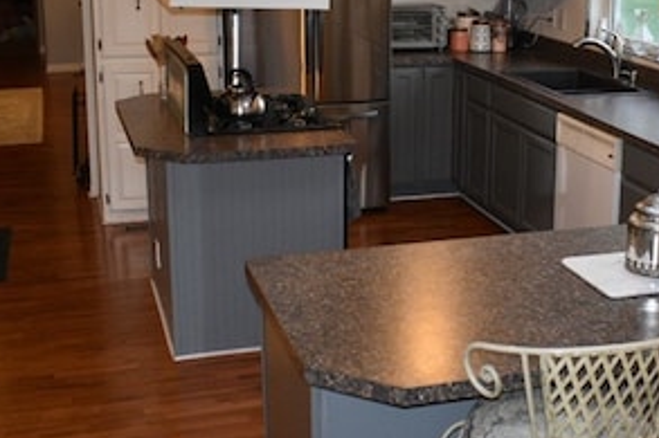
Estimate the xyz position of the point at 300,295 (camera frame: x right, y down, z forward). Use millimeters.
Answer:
(-69, 186, 2810)

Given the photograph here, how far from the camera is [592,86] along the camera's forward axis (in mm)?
6356

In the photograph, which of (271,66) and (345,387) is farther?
(271,66)

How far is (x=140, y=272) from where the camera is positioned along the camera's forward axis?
5.89 m

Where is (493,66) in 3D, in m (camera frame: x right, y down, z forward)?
(0.97, -0.91, 6.66)

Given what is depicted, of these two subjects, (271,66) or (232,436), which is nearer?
(232,436)

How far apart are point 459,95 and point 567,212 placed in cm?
166

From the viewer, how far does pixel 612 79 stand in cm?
612

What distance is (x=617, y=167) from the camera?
4932mm

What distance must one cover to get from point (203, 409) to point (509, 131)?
106 inches

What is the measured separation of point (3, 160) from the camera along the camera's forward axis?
8268 mm

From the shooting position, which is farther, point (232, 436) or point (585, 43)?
point (585, 43)

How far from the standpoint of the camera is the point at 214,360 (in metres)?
4.76

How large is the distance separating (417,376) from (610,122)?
2970 millimetres

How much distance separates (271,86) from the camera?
6485 mm

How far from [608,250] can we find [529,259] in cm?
25

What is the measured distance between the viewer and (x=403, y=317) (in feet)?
8.67

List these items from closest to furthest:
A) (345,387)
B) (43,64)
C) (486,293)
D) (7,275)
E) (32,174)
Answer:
1. (345,387)
2. (486,293)
3. (7,275)
4. (32,174)
5. (43,64)

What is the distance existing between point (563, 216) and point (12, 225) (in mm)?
3160

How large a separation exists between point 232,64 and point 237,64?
25 centimetres

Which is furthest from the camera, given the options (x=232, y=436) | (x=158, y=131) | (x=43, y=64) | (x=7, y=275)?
(x=43, y=64)

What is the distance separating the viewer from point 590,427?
223 centimetres

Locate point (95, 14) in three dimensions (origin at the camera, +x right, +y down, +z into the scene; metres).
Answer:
(-1.32, -1.17, 6.64)
